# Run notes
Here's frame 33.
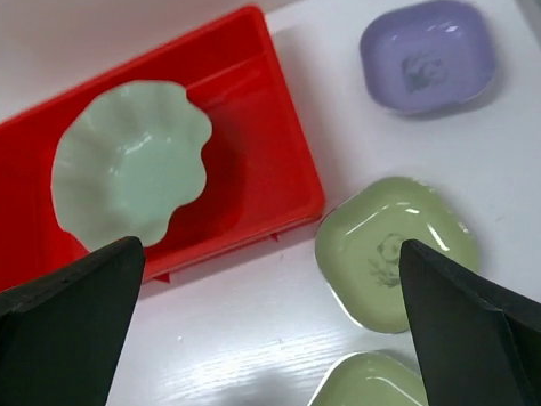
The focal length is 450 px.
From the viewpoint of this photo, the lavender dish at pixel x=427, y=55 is 54.3 centimeters away.
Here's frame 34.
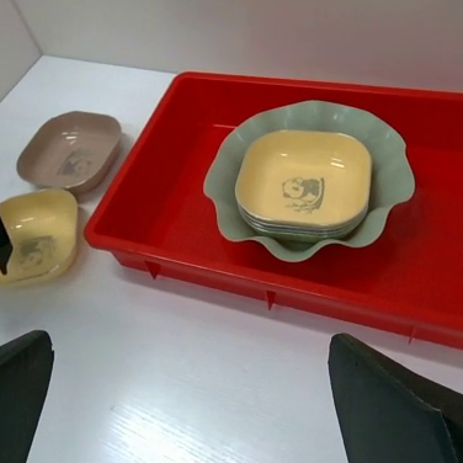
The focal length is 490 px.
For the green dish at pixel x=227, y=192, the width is 21.4 centimeters.
